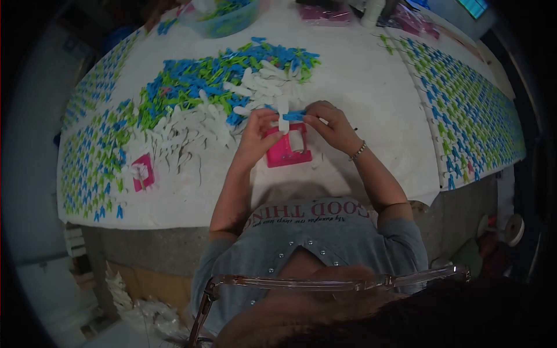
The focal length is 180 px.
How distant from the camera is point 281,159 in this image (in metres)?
0.43

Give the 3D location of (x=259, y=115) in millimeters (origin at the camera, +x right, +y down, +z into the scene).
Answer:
(-31, -128, 348)

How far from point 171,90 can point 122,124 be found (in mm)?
325

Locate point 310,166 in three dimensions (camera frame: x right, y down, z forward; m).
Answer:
(0.092, -0.031, 0.458)

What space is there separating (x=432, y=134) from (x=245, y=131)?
1.986ft

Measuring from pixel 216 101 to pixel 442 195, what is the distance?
176.7 centimetres

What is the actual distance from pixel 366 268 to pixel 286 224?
142mm

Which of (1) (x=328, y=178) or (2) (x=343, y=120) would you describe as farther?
(1) (x=328, y=178)

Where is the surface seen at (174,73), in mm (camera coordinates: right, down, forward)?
(-340, -358, 458)

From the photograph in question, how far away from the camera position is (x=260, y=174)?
461 mm

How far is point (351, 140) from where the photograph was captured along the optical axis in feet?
1.03

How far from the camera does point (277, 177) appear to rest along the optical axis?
18.06 inches

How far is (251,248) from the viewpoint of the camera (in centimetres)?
25.7

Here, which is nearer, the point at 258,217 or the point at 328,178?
the point at 258,217

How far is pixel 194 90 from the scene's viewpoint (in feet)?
1.52

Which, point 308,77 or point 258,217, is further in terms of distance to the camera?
point 308,77

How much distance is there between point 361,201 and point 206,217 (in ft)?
1.43

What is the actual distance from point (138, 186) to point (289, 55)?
65.4cm

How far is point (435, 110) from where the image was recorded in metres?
0.40

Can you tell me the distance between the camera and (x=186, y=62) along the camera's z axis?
48.2 centimetres

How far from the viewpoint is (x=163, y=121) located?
1.521 ft
